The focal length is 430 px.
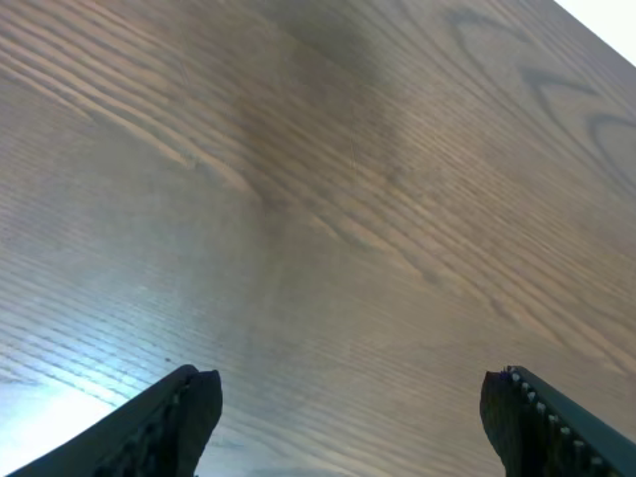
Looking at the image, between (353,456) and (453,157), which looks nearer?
(353,456)

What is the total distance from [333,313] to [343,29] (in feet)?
0.828

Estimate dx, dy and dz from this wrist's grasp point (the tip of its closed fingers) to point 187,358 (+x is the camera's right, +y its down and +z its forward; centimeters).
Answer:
(-10.5, 5.7, 23.9)

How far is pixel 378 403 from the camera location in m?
0.374

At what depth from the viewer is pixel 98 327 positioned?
320 mm

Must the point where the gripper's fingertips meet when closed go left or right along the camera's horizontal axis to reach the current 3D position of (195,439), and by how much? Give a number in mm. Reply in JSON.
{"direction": "left", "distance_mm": 33}

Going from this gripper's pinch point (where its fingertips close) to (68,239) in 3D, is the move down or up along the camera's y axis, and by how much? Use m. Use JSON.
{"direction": "up", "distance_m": 0.033}

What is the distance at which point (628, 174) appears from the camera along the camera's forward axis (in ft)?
1.563

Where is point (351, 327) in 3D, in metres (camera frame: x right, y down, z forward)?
(0.030, 0.077, 0.371)

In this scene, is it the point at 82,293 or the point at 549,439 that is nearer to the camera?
the point at 549,439

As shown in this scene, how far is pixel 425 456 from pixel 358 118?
312 millimetres

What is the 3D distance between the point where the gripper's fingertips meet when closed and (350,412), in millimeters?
296

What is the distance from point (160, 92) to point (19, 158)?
10.7 centimetres

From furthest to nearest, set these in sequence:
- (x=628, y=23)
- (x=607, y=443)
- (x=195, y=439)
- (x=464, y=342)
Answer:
(x=628, y=23)
(x=464, y=342)
(x=195, y=439)
(x=607, y=443)

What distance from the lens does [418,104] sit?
0.402 metres

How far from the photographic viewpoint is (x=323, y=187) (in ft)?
1.219

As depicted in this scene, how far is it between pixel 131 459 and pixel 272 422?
0.991ft

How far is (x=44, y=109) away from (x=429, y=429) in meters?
0.404

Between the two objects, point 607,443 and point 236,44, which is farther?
point 236,44

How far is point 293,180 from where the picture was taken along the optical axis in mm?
365

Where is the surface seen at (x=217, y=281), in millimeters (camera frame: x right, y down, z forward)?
(-77, 34, 344)

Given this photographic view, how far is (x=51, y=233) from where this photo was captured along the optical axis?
31.5 cm

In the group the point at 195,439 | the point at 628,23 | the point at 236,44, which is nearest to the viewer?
the point at 195,439

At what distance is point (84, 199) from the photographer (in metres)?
0.322

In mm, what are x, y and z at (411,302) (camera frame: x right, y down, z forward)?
(86, 59, 388)

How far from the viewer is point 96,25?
13.02 inches

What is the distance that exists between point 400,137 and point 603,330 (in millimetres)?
316
